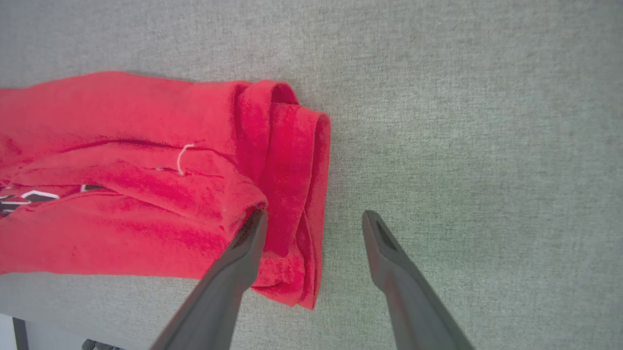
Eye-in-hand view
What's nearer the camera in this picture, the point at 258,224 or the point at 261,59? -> point at 258,224
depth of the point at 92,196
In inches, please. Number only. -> 5.7
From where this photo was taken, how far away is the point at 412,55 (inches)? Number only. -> 4.7
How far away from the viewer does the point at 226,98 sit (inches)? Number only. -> 4.3
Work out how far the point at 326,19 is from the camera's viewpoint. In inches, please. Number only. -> 5.0
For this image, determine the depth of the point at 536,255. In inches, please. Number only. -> 4.4
